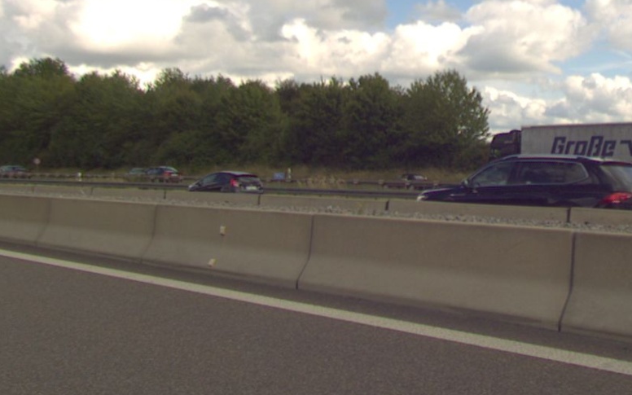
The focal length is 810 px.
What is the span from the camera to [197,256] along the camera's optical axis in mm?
10945

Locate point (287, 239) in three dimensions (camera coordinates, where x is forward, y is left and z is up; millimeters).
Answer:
(9739, 305, -476)

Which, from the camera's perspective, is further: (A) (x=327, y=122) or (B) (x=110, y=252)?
(A) (x=327, y=122)

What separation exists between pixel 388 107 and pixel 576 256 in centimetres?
6208

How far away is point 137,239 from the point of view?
12.3m

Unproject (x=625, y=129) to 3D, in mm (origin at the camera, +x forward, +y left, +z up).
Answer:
(41614, -16574, 3513)

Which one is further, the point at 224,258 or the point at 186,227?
the point at 186,227

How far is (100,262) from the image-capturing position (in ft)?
40.6

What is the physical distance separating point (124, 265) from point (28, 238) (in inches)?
144

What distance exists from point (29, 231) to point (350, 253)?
819 centimetres

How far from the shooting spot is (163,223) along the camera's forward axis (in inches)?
468

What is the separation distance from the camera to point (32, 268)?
12.1 m

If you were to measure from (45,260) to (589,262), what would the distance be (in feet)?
29.0

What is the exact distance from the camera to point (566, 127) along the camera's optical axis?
44.5 metres

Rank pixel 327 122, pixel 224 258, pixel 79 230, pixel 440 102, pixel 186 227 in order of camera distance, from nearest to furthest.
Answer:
pixel 224 258
pixel 186 227
pixel 79 230
pixel 440 102
pixel 327 122

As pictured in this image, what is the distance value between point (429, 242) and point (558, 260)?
1.54 meters

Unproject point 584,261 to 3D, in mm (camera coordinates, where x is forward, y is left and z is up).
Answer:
(6605, -2248, -532)

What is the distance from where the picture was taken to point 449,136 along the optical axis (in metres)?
62.0

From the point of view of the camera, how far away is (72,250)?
13626 mm

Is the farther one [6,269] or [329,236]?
[6,269]

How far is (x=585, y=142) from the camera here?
1712 inches

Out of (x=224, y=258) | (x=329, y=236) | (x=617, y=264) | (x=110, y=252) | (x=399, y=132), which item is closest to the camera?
(x=617, y=264)

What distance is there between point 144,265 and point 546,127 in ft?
123
